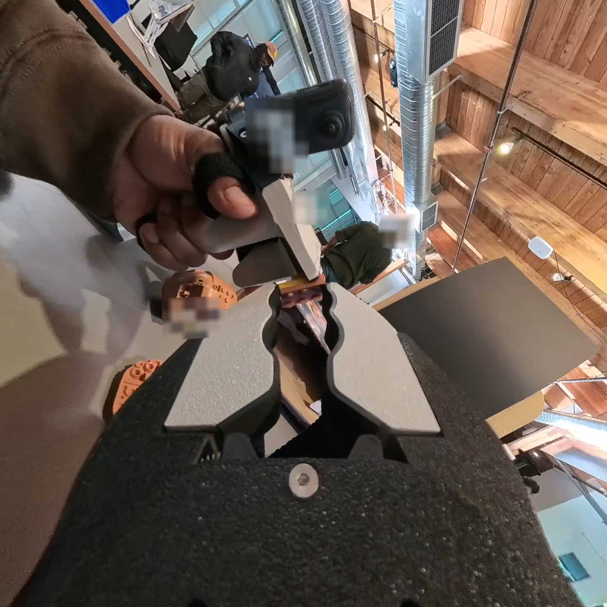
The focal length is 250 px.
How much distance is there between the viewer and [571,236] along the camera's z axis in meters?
2.804

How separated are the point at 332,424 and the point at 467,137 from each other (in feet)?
15.700

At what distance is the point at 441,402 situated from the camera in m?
0.070

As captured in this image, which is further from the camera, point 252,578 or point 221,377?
point 221,377

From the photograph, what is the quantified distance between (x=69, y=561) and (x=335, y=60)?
5.931 metres

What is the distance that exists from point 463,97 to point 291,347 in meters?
4.337

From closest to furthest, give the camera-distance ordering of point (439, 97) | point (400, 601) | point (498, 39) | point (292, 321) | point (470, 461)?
point (400, 601) < point (470, 461) < point (292, 321) < point (498, 39) < point (439, 97)

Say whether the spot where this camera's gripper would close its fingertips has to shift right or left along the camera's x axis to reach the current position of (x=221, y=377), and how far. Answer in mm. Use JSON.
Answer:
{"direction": "left", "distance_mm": 24}

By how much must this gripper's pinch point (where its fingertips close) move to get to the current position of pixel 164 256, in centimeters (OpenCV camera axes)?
(-10.2, -2.6, 4.3)

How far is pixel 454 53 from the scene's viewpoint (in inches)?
89.59

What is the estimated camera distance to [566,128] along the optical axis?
2018 mm

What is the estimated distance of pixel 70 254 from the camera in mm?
205

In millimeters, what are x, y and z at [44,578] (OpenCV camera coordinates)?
(-41, 44, 41)

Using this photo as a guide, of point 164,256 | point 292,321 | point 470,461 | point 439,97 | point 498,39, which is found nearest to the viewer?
point 470,461

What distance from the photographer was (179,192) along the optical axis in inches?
7.09

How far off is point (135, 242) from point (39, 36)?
16.3 centimetres

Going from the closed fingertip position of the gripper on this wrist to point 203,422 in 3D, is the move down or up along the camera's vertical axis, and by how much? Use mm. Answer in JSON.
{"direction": "down", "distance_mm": 38}

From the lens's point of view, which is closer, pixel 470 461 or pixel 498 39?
pixel 470 461

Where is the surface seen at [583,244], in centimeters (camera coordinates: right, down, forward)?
(301.1, -63.5, 274.2)

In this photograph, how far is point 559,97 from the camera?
6.834 ft

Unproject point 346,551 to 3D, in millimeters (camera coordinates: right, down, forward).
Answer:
(7, 40, 42)

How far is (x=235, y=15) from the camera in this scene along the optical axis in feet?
14.898

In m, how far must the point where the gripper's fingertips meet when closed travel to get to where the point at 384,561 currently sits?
0.116

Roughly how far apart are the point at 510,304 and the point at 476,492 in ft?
2.326

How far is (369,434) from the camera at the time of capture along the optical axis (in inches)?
2.57

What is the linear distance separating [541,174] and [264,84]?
419.1 cm
